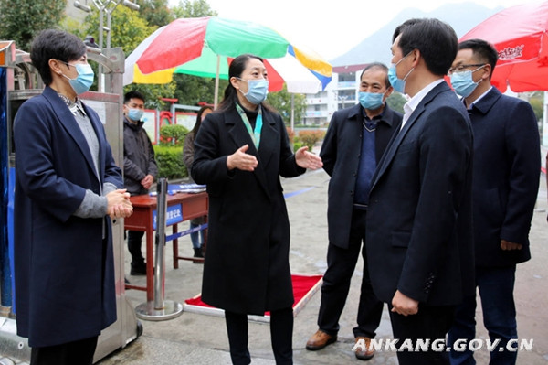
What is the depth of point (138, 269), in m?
4.664
